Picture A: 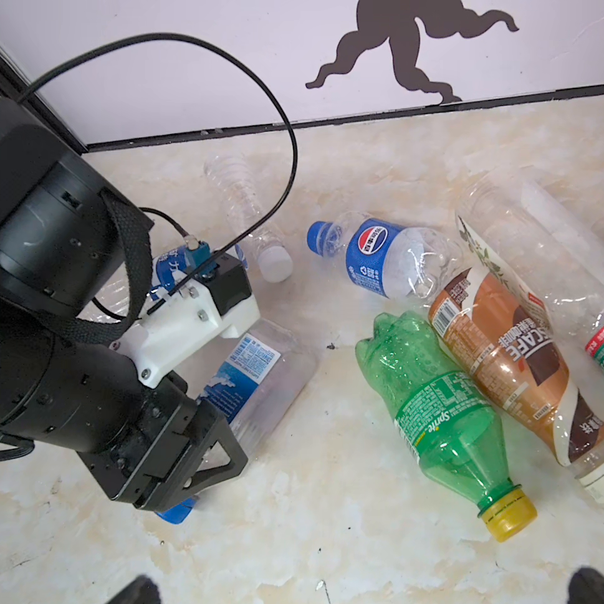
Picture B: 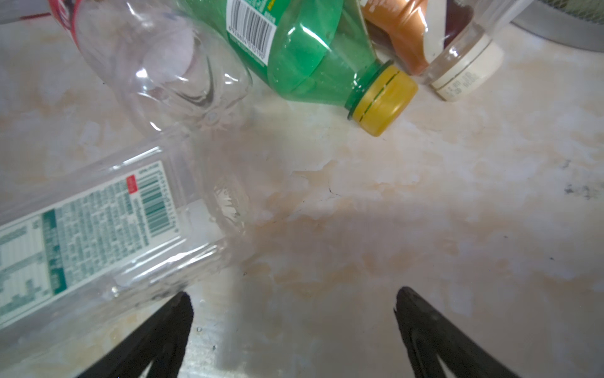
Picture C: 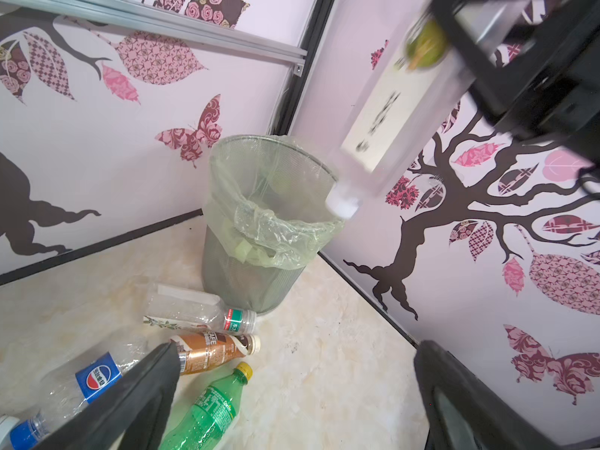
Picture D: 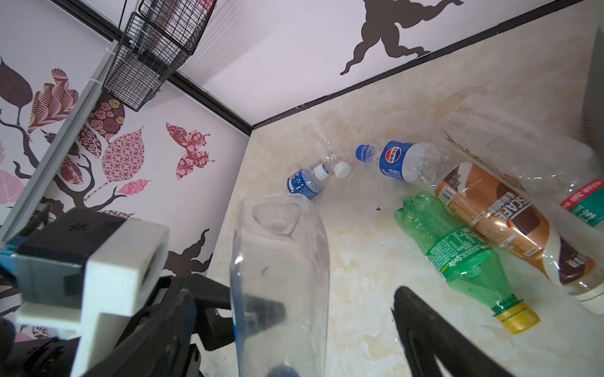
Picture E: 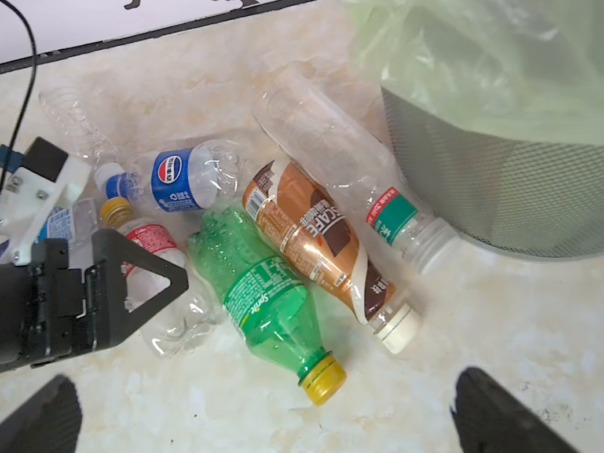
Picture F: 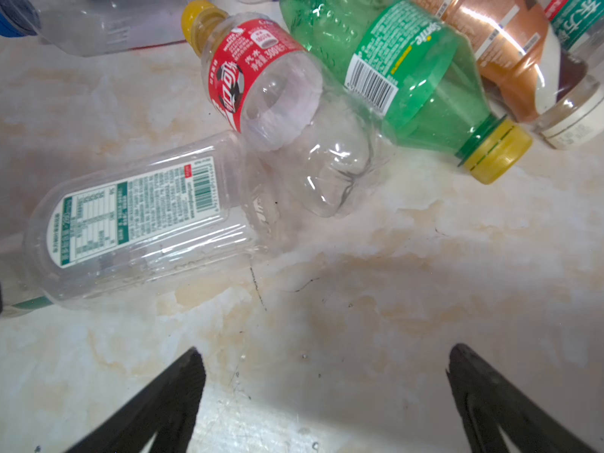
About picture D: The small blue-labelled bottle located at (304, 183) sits 36 centimeters from the gripper's fingertips.
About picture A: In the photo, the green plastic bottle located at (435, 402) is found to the right of the gripper.
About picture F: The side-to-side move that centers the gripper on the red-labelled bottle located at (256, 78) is 3 centimeters left.
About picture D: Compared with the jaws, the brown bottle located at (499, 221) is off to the right.
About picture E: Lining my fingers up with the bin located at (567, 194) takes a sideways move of 15 centimeters right.
